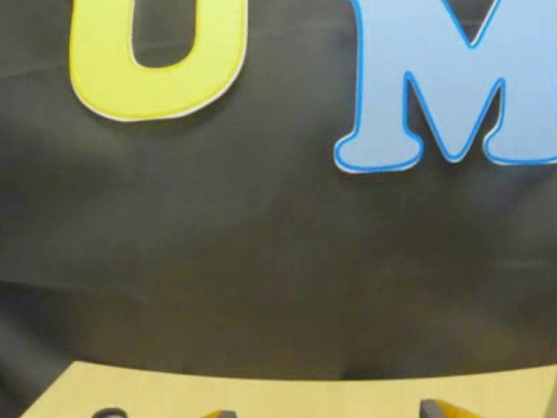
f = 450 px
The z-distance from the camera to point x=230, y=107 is 59.9 cm.
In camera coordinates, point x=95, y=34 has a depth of 57.5 cm.
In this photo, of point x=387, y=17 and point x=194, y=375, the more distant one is point x=194, y=375.
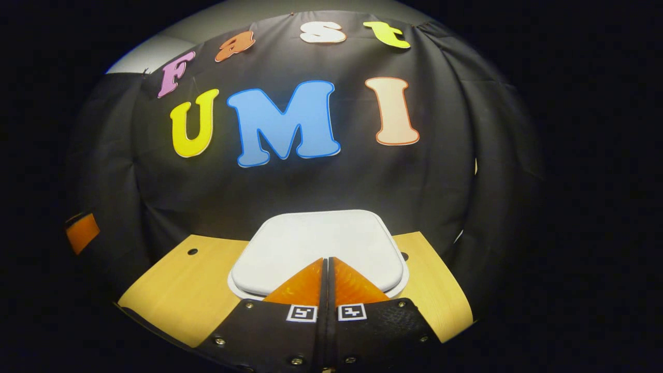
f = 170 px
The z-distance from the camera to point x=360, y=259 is 16.6 cm.
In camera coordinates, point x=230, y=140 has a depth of 48.5 cm.
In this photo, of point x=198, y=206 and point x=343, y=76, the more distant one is point x=198, y=206.
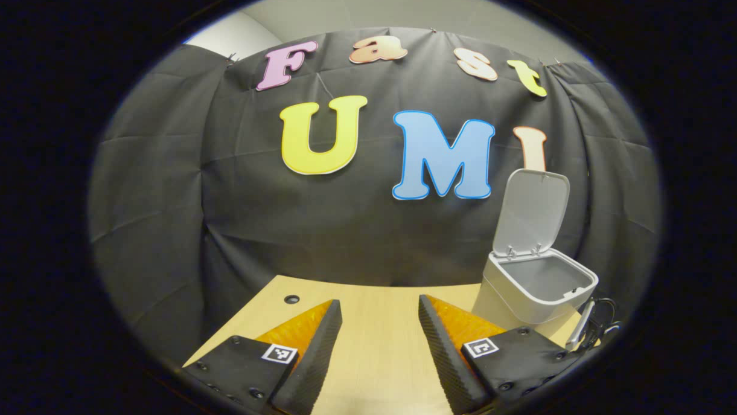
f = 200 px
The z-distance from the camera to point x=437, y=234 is 64.4 cm.
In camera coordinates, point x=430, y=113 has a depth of 57.4 cm.
